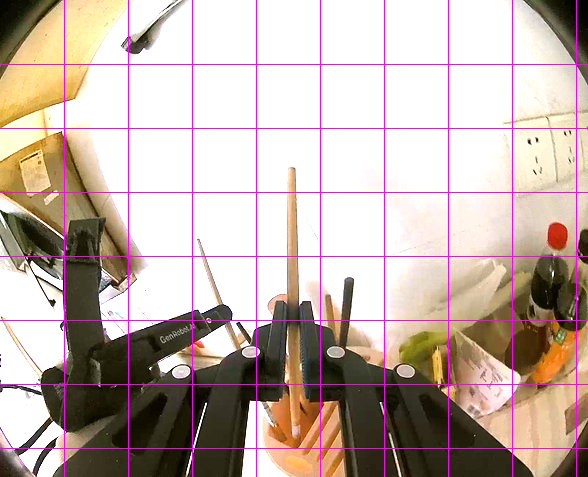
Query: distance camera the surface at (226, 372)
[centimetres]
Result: 6.0
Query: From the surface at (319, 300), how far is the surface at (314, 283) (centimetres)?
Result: 3.2
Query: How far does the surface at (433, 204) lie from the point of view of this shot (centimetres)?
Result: 20.9
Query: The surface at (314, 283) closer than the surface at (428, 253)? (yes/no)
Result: no
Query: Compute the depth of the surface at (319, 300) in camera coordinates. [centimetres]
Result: 32.6
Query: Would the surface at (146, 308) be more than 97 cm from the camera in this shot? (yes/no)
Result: no
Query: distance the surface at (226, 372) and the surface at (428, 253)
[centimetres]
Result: 25.8
